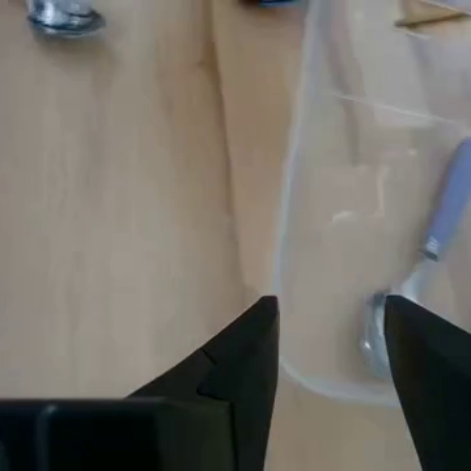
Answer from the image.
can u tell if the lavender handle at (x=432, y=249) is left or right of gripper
Right.

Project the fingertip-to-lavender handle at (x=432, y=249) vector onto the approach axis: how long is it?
4.9 inches.

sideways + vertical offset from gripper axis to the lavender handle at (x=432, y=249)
2.5 inches right, then 1.3 inches down.

